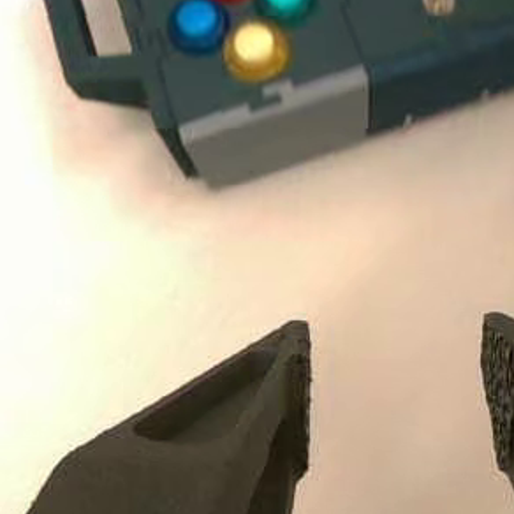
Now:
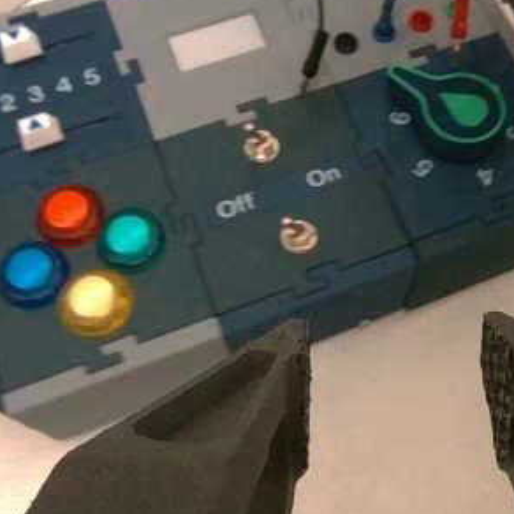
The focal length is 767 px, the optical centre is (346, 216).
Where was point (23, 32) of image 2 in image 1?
out of view
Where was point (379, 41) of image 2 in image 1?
out of view
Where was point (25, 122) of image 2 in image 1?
out of view
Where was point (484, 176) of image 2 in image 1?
out of view
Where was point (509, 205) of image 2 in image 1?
out of view
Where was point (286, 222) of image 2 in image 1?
out of view
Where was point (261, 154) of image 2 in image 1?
out of view
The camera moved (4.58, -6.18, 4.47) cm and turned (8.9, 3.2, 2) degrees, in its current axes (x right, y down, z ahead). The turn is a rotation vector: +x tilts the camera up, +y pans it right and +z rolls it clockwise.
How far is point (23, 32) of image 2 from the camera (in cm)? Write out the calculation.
In image 1: out of view, so can't triangulate
Estimated depth ≈ 40.0 cm
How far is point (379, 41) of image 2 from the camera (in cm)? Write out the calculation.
In image 1: out of view, so can't triangulate
Estimated depth ≈ 42.5 cm
